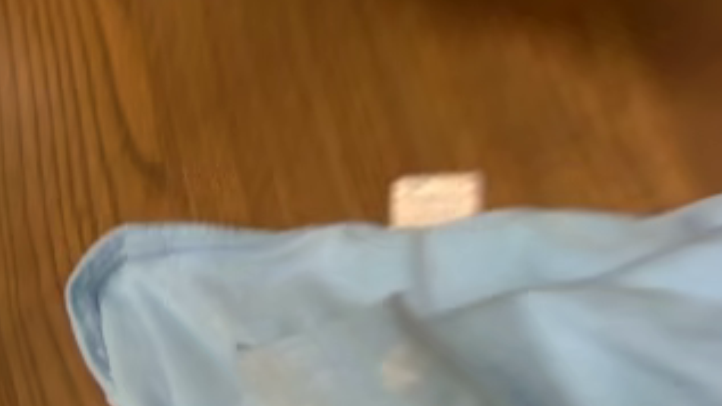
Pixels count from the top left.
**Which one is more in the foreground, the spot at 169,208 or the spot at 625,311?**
the spot at 625,311

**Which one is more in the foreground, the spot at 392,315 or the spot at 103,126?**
the spot at 392,315

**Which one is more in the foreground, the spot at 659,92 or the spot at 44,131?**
the spot at 659,92

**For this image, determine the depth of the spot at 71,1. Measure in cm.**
32.8 cm

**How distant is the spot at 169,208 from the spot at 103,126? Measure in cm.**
5.3 cm

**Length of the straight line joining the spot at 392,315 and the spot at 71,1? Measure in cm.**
21.8 cm

